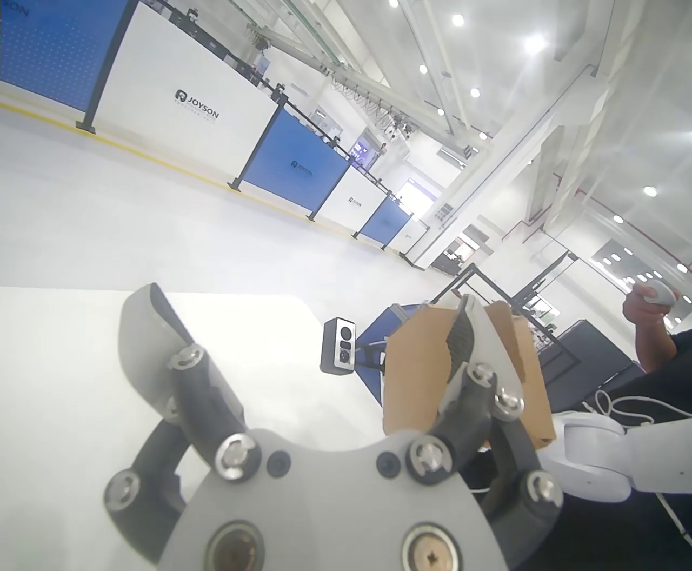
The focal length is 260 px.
Find out if the spot at (x=217, y=190) is farther than 20 ft from the camera
Answer yes or no. -> no
Which is nearer to the camera, would you say: the spot at (x=306, y=168) or the spot at (x=596, y=153)? -> the spot at (x=306, y=168)
I'd like to know which is nearer the camera: the spot at (x=146, y=119) or the spot at (x=609, y=202). -> the spot at (x=146, y=119)
Of the spot at (x=607, y=316) and the spot at (x=85, y=277), which has the smaller depth? -> the spot at (x=85, y=277)
what is distance between the spot at (x=306, y=168) and the spot at (x=607, y=316) -> 21.5 ft
